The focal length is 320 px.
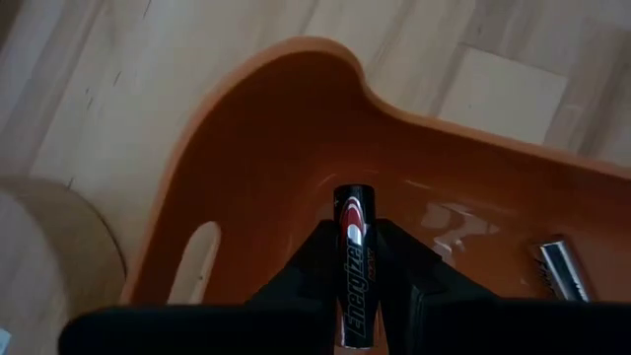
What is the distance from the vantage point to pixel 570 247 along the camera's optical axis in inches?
4.42

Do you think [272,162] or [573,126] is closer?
[272,162]

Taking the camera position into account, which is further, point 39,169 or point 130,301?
point 39,169

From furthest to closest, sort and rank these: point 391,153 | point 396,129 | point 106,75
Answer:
point 106,75
point 391,153
point 396,129

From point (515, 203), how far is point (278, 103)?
0.098m

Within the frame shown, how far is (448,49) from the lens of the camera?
139mm

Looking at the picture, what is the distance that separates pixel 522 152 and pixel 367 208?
0.143 ft

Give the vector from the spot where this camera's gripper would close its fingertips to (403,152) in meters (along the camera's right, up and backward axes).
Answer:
(0.022, 0.030, -0.010)

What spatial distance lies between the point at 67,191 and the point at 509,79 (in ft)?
0.704

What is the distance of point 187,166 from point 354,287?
5.4cm

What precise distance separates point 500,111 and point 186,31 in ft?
0.503

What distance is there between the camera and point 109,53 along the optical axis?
0.168 metres

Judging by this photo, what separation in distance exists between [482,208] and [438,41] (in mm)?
74

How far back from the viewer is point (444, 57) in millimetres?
139

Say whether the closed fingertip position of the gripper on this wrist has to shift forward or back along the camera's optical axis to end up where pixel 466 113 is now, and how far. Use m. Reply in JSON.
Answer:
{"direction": "forward", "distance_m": 0.025}

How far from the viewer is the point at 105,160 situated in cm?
16.2

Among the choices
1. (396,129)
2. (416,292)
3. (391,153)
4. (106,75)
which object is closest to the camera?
(416,292)

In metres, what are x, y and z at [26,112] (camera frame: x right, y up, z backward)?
(-0.160, 0.037, -0.173)

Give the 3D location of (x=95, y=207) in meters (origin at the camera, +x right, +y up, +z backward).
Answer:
(-0.113, -0.014, -0.161)

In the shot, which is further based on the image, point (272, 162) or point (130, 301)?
point (272, 162)

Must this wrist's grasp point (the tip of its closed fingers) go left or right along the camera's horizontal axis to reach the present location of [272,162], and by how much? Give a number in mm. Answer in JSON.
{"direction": "left", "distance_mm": 24}

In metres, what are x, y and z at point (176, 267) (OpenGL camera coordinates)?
(-0.034, -0.021, -0.077)

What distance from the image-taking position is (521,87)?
13.2 cm

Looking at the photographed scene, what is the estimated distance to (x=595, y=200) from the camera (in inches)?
3.86

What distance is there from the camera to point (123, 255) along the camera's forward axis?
15.6 cm

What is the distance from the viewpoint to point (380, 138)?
0.381 feet

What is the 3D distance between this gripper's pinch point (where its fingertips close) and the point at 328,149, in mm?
35
